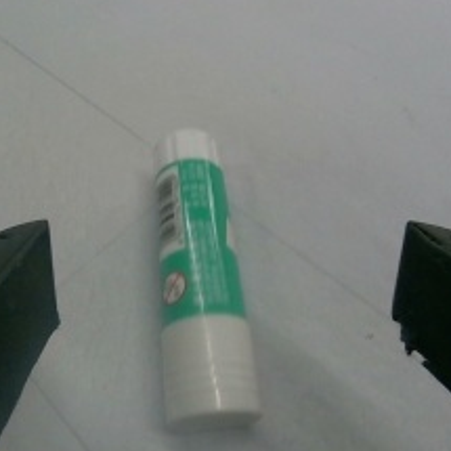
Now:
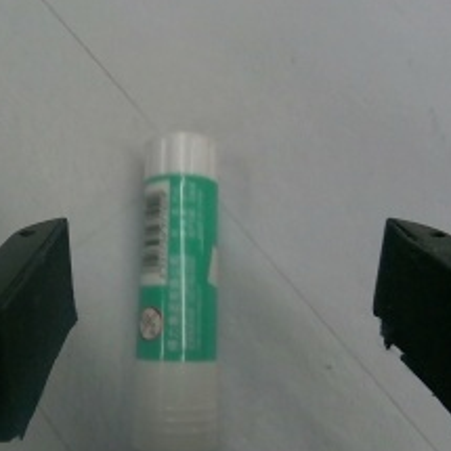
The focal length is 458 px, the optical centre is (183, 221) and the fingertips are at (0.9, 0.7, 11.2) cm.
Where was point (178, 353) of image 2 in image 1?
[205, 306]
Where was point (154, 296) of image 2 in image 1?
[174, 263]
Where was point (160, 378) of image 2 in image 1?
[188, 334]
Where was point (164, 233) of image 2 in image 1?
[178, 207]
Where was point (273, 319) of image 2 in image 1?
[301, 297]
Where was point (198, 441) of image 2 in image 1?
[239, 395]
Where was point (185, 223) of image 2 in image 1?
[197, 195]
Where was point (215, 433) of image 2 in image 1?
[257, 393]
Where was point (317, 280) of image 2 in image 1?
[337, 255]
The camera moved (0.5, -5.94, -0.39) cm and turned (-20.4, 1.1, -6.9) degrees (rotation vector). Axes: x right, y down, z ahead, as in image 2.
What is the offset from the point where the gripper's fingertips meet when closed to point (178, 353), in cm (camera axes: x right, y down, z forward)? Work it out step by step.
Match in image 1: (205, 306)
Lens distortion: small
With the camera's turn undone = (205, 306) rotated by (20.4, -1.1, 6.9) degrees = (196, 143)
Shift in y = 143 - 353 = -210 px
Pixels from centre = 143 - 221 = -78 px
Depth = (focal length * move down - pixels from centre * move ahead) / shift = (458 * (-5.94) - (-78) * (-0.39)) / (-210) = (-2720.52 - 30.42) / (-210) = -2750.94 / (-210) = 13.1 cm
Right of the camera = (x - centre x) * depth / focal length = (178 - 183) * 13.1 / 458 = -0.1 cm
Down from the camera = (y - centre y) * depth / focal length = (353 - 221) * 13.1 / 458 = 3.8 cm
Offset = (right, down, depth) - fingertips = (-0.1, 3.8, 13.1) - (0.9, 0.7, 11.2) = (-1.0, 3.1, 1.9) cm
Between the fingers? no
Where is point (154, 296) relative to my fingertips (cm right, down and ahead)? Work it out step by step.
Match in image 1: (174, 263)
Lens distortion: small
With the camera's turn undone = (174, 263) rotated by (20.4, -1.1, 6.9) degrees = (170, 95)
Shift in y = 95 - 296 = -201 px
Pixels from centre = 95 - 221 = -126 px
Depth = (focal length * move down - pixels from centre * move ahead) / shift = (458 * (-5.94) - (-126) * (-0.39)) / (-201) = (-2720.52 - 49.14) / (-201) = -2769.66 / (-201) = 13.8 cm
Right of the camera = (x - centre x) * depth / focal length = (154 - 183) * 13.8 / 458 = -0.9 cm
Down from the camera = (y - centre y) * depth / focal length = (296 - 221) * 13.8 / 458 = 2.3 cm
Offset = (right, down, depth) - fingertips = (-0.9, 2.3, 13.8) - (0.9, 0.7, 11.2) = (-1.8, 1.6, 2.6) cm
Between the fingers? no
